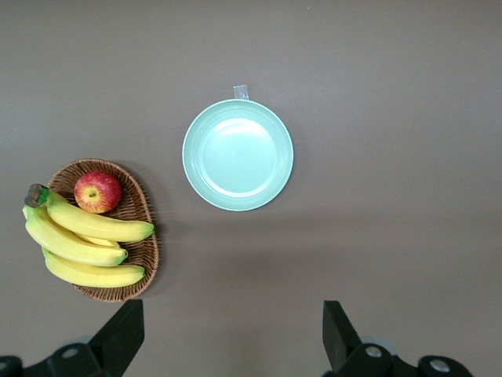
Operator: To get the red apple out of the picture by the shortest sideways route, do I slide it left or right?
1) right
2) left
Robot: 2) left
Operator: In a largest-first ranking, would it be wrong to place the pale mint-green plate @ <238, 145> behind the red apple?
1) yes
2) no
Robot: 1) yes
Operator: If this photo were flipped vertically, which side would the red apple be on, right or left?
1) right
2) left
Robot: 2) left
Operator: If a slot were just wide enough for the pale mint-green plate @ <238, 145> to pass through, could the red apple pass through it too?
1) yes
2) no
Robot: 1) yes
